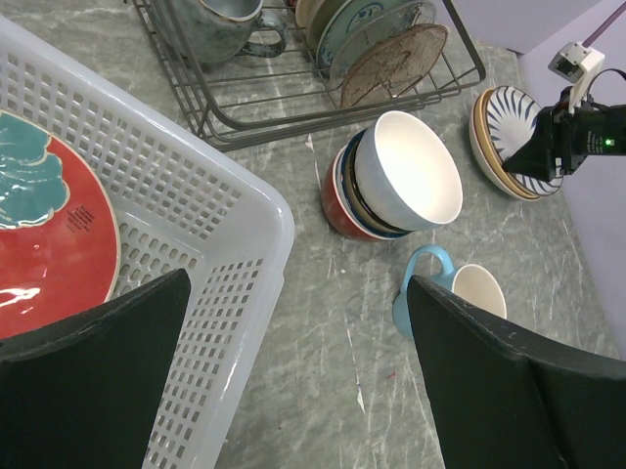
### If you push the mug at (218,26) toward the centre of the photo, on which side of it are you, right or left?
left

### Which half of the photo, left or right, would you crop off to keep the mug?
right

